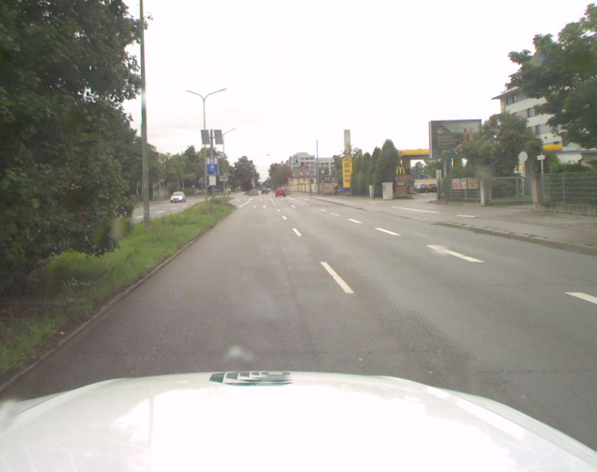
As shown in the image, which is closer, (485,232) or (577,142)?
(485,232)

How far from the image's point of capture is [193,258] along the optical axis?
10828 mm

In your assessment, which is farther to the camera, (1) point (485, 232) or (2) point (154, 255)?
(1) point (485, 232)

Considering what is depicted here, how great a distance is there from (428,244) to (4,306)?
11236 mm

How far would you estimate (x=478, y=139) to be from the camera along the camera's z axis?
124 ft

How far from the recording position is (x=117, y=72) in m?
5.81

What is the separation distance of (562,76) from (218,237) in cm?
1420

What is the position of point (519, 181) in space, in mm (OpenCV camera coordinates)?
(12111, -3101, 28876)

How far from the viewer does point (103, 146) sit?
5.44 metres

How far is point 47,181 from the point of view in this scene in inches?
181

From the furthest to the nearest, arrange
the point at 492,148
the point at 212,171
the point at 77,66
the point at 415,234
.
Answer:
the point at 212,171 > the point at 492,148 > the point at 415,234 > the point at 77,66

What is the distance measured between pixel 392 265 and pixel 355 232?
25.8ft

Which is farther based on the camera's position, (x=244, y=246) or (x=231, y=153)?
(x=231, y=153)

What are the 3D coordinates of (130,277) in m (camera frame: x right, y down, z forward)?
(-2.62, 0.64, 7.48)

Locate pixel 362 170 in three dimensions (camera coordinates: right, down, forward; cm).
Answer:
(786, -843, 6386)

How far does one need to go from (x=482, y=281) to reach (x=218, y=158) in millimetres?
32793

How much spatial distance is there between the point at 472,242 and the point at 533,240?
1.65 m

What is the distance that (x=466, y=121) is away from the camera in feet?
124

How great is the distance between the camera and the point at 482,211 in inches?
1049

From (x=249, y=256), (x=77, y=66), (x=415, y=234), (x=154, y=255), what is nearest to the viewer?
(x=77, y=66)

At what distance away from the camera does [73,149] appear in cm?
532

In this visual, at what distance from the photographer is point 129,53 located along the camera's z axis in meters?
6.17

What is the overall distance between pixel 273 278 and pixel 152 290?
2.08 metres
